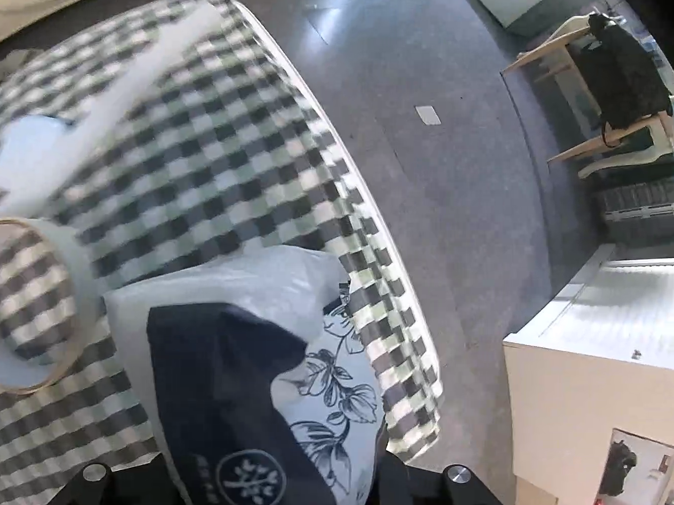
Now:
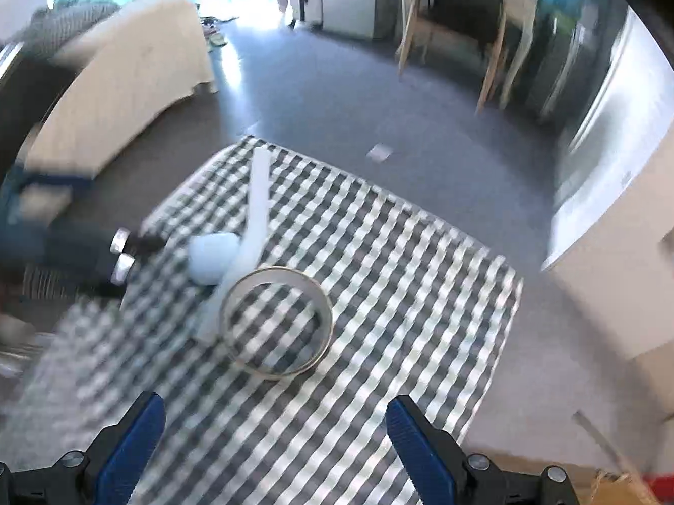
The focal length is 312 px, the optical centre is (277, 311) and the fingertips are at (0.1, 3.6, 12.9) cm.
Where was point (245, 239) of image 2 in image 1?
[70, 132]
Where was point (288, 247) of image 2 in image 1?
[118, 178]
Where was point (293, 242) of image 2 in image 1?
[130, 171]
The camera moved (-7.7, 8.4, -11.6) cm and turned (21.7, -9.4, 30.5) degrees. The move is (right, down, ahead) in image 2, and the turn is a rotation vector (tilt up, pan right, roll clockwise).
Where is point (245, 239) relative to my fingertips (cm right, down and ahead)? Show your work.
In image 1: (70, 132)
Lens distortion: large, but it mostly cancels out here
Corrected for the turn = (70, 132) rotated by (-21.7, 9.4, -30.5) degrees = (123, 364)
Parallax in y = 364 − 239 = 125 px
Pixels from centre = 364 − 311 = 53 px
Depth = (focal length × move down − pixels from centre × move ahead) ÷ parallax = (312 × 8.4 − 53 × (-11.6)) ÷ 125 = (2620.8 − (-614.8)) ÷ 125 = 3235.6 ÷ 125 = 25.9 cm
Right of the camera = (x − centre x) × depth ÷ focal length = (245 − 277) × 25.9 ÷ 312 = -2.7 cm
Down from the camera = (y − centre y) × depth ÷ focal length = (239 − 311) × 25.9 ÷ 312 = -6.0 cm
Offset = (right, down, depth) − fingertips = (-2.7, -6.0, 25.9) − (0.1, 3.6, 12.9) = (-2.8, -9.6, 13.0) cm
If I closed now, would that point be between the fingertips? no
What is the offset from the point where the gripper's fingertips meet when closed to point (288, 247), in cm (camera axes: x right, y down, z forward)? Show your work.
In image 1: (118, 178)
Lens distortion: large, but it mostly cancels out here
Corrected for the turn = (118, 178) rotated by (-21.7, 9.4, -30.5) degrees = (170, 377)
Parallax in y = 377 − 247 = 130 px
Pixels from centre = 377 − 311 = 66 px
Depth = (focal length × move down − pixels from centre × move ahead) ÷ parallax = (312 × 8.4 − 66 × (-11.6)) ÷ 130 = (2620.8 − (-765.6)) ÷ 130 = 3386.4 ÷ 130 = 26.0 cm
Right of the camera = (x − centre x) × depth ÷ focal length = (288 − 277) × 26.0 ÷ 312 = 0.9 cm
Down from the camera = (y − centre y) × depth ÷ focal length = (247 − 311) × 26.0 ÷ 312 = -5.3 cm
Offset = (right, down, depth) − fingertips = (0.9, -5.3, 26.0) − (0.1, 3.6, 12.9) = (0.8, -8.9, 13.1) cm
If I closed now, would that point be between the fingertips? no
